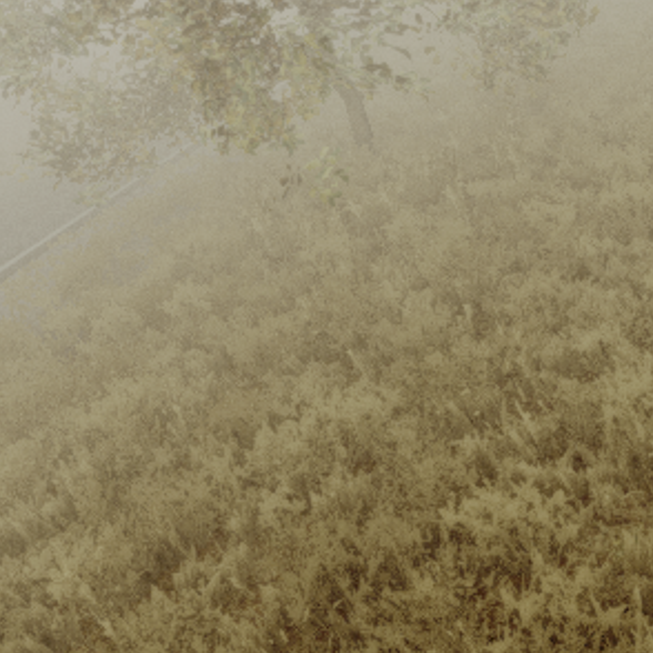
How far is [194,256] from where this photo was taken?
10126mm

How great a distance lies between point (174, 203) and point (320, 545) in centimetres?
1068

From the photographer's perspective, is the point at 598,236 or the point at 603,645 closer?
the point at 603,645

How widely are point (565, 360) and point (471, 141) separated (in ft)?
16.8

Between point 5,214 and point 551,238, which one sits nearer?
point 551,238

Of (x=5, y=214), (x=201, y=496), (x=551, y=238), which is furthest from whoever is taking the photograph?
(x=5, y=214)

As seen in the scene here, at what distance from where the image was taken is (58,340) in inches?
383

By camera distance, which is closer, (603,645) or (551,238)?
(603,645)

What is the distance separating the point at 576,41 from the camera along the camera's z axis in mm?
13935

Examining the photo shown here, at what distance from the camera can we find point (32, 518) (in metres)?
6.61

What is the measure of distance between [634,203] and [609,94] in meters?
3.96

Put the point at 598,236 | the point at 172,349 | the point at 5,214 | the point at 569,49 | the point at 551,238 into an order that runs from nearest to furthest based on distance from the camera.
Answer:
1. the point at 551,238
2. the point at 598,236
3. the point at 172,349
4. the point at 569,49
5. the point at 5,214

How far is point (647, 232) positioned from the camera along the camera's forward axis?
7163mm

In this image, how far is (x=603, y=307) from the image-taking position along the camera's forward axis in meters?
5.59

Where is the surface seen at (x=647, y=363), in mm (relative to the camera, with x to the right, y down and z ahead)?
(2316, 246, 5002)

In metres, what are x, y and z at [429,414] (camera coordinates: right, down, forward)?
(0.84, 0.64, 5.75)

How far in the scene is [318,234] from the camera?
29.7 ft

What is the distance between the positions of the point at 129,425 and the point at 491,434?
3.30 meters

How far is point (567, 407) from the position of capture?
219 inches

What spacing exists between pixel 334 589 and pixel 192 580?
1.13 meters

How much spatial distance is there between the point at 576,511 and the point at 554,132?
6.86 meters

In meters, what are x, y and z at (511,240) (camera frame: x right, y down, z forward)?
(2.14, -1.00, 7.90)

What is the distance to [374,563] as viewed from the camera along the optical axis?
4.54 metres
